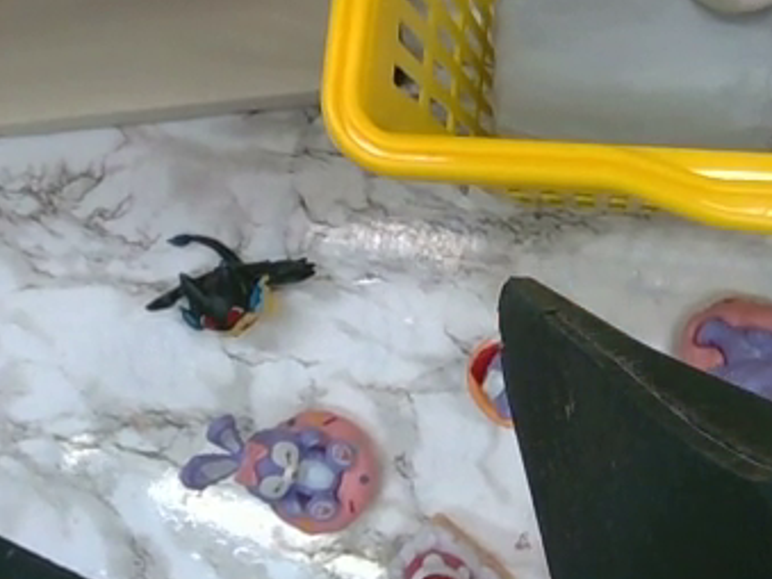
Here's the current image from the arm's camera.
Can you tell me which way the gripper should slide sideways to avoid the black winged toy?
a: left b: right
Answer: b
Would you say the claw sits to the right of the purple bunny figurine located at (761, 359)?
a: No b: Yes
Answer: a
